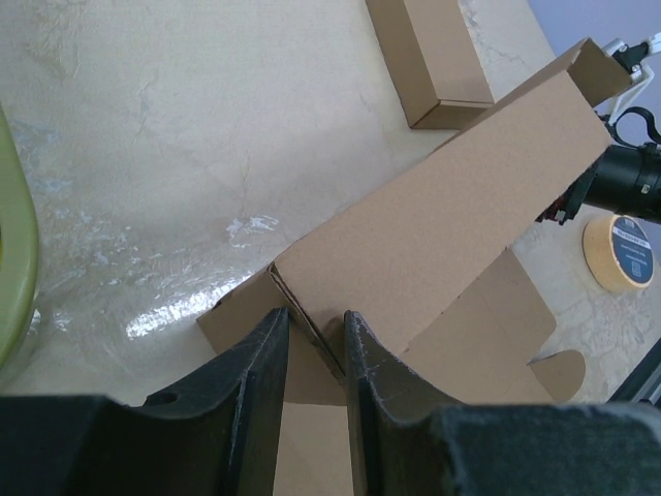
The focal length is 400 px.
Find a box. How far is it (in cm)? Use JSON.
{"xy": [430, 56], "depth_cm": 42.8}
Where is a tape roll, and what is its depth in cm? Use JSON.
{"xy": [616, 245], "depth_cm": 52.8}
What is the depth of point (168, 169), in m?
0.317
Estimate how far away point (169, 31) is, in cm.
34.9
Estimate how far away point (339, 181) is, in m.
0.391
